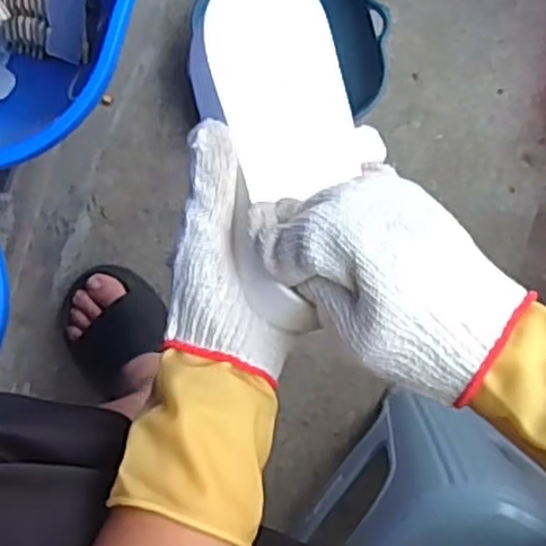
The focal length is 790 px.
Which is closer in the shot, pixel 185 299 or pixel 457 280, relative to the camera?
pixel 457 280

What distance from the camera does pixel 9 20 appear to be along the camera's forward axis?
71.3 cm

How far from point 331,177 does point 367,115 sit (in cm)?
36.9

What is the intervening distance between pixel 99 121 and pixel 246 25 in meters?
0.425

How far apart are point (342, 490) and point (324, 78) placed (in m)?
0.417

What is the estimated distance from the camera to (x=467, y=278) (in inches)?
15.63

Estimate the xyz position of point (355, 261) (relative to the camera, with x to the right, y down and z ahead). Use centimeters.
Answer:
(4.0, -0.6, 38.4)

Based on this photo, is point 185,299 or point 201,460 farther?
point 185,299

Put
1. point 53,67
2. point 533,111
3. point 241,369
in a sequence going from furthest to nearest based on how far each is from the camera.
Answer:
point 533,111 → point 53,67 → point 241,369

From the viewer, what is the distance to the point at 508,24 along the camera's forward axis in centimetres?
85.9

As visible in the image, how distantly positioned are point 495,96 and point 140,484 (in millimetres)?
619

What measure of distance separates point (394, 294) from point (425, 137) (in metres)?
0.523

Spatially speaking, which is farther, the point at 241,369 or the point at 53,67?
the point at 53,67

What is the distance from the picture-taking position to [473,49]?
0.864m

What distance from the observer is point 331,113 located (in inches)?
19.51

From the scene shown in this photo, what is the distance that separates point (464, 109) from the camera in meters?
0.858

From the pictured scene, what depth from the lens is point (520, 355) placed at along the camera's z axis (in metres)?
0.380

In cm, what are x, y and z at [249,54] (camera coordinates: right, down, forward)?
(-1.5, -13.8, 49.7)

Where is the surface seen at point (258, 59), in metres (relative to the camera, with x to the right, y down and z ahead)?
(-0.009, -0.136, 0.500)

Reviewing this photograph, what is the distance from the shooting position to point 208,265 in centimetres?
44.8

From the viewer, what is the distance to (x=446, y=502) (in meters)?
0.561

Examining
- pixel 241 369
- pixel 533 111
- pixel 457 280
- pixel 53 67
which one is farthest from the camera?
pixel 533 111

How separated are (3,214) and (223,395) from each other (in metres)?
0.500
